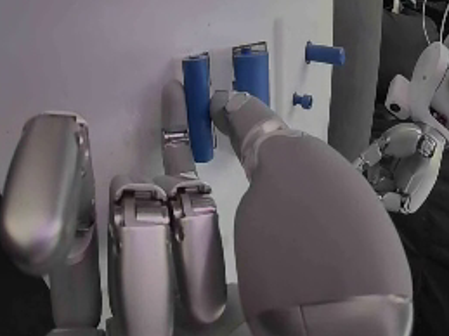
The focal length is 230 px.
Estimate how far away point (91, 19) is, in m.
0.101
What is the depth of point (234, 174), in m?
0.206
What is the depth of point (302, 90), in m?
0.256
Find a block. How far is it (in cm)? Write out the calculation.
Position in the image: (250, 71)
Opposite edges: (234, 73), (269, 73)
Size in pixels = 269 − 234 = 35 px
Real size ≈ 2.5 cm
Depth = focal length × real size / size in pixels = 230 × 2.5 / 35 = 16.4 cm
